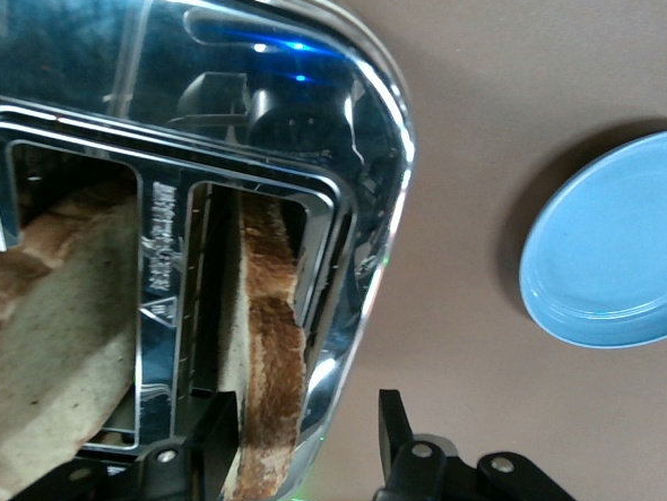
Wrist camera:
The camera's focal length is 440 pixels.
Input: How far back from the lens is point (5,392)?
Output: It's about 0.127 meters away.
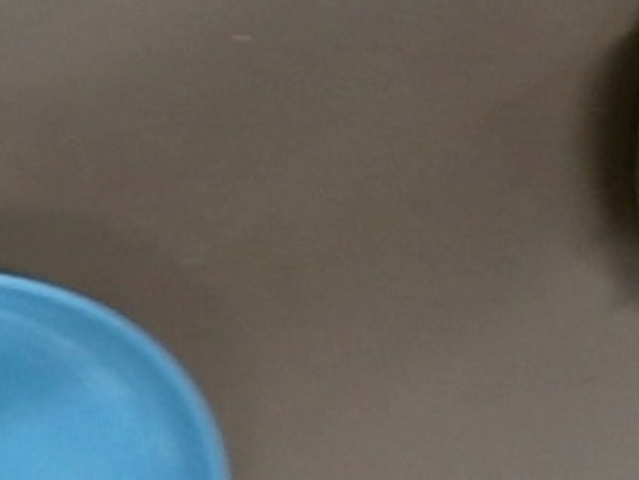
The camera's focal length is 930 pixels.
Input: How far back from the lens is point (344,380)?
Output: It's about 0.351 meters away.
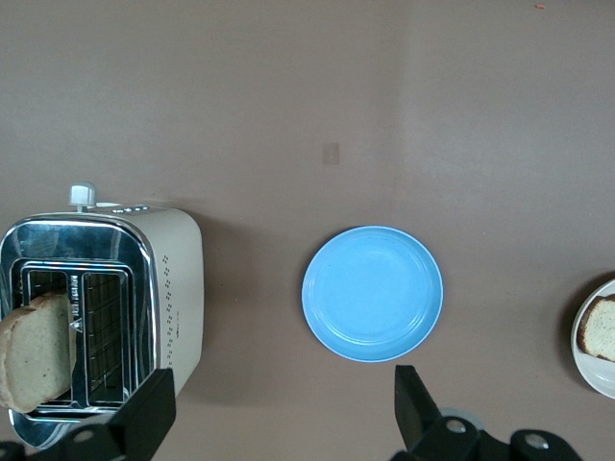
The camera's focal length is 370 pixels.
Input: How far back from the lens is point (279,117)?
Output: It's about 0.514 meters away.
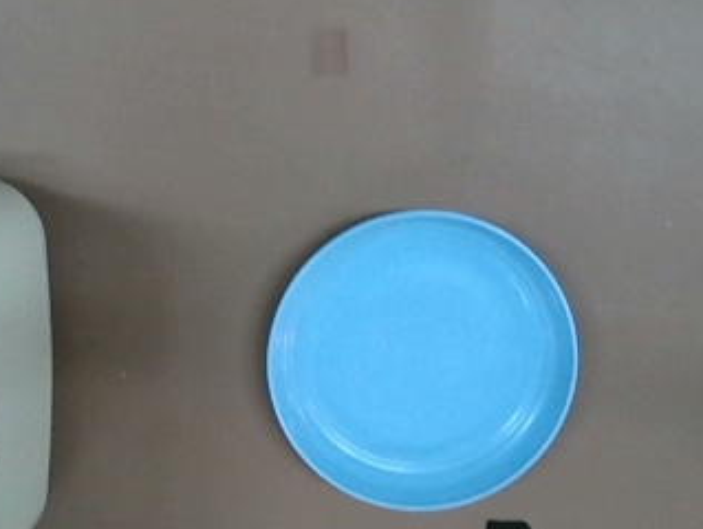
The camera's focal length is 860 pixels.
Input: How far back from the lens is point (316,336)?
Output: It's about 0.561 meters away.
